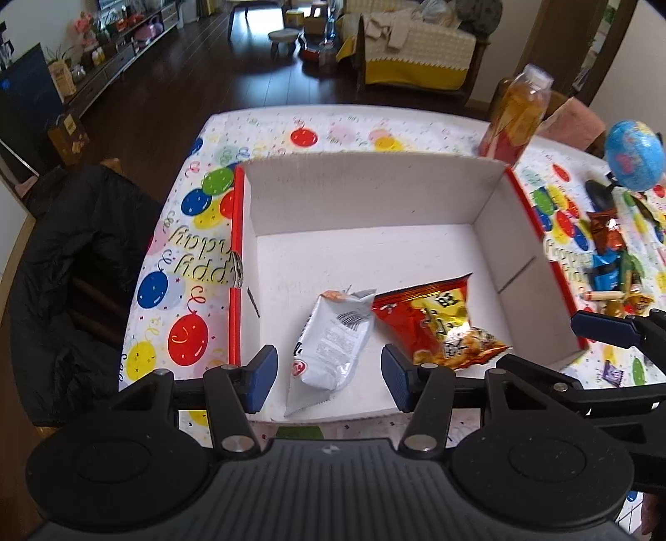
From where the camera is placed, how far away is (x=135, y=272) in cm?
42.5

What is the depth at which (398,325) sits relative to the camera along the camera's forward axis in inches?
10.67

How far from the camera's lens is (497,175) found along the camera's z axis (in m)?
0.292

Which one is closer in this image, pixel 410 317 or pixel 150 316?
pixel 410 317

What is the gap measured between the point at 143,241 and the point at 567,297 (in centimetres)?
56.5

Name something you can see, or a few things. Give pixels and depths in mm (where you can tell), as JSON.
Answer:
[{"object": "black jacket", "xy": [62, 266], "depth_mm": 317}, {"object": "white cardboard box", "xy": [374, 195], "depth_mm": 311}, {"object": "silver snack packet", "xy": [334, 341], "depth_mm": 263}, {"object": "blue globe", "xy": [632, 153]}]

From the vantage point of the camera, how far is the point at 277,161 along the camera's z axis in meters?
0.257

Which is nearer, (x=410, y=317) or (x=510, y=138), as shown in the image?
(x=410, y=317)

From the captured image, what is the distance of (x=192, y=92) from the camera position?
1.778 meters

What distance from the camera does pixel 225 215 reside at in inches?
13.88

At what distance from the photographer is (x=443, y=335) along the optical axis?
0.772 ft

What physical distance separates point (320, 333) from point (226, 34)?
11.759 feet

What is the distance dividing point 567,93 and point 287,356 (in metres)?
2.969

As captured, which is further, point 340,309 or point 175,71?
point 175,71

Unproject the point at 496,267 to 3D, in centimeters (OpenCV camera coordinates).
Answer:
(19.3, -1.2, 32.3)

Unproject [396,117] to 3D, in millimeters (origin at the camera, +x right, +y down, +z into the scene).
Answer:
(114, -272, 474)

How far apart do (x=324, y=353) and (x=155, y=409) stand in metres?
0.189

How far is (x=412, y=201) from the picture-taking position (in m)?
0.323
